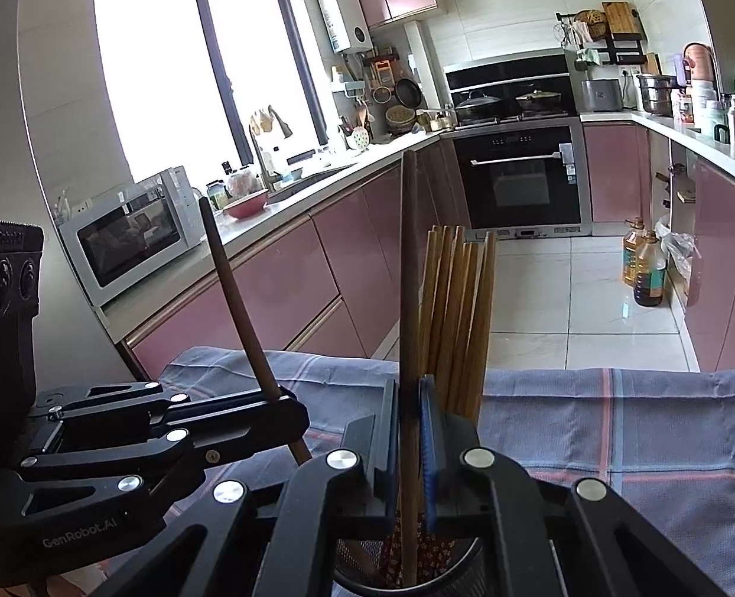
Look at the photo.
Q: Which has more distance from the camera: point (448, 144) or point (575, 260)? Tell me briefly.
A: It would be point (448, 144).
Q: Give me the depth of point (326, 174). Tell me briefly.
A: Around 173 cm.
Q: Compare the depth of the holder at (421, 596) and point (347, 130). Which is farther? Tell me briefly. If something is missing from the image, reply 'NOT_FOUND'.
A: That's point (347, 130).
